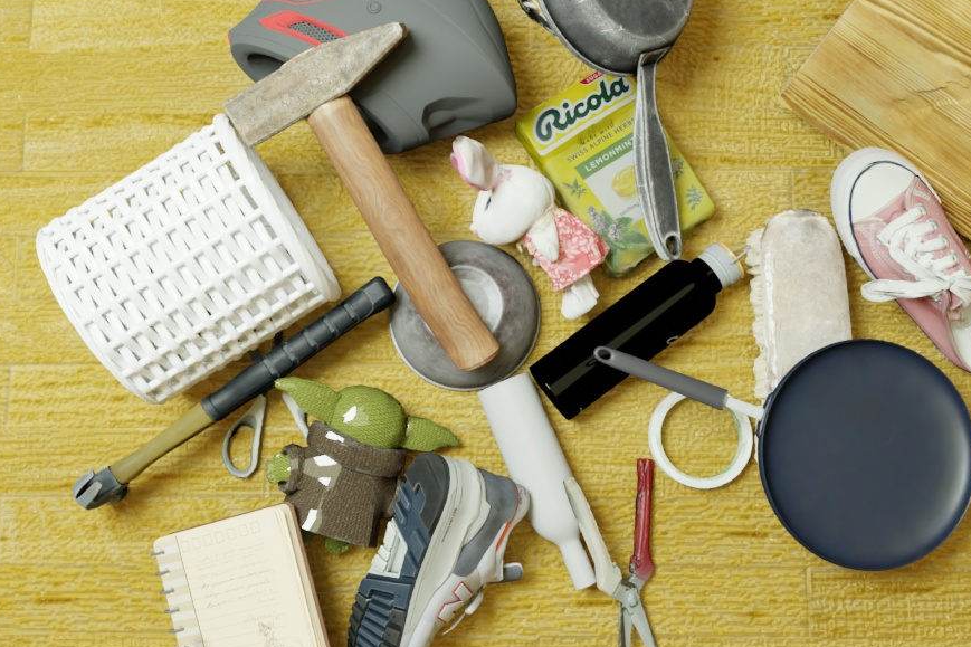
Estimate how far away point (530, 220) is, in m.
0.883
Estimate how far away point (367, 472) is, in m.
0.879
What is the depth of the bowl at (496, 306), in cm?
94.4
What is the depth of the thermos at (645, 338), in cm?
94.2
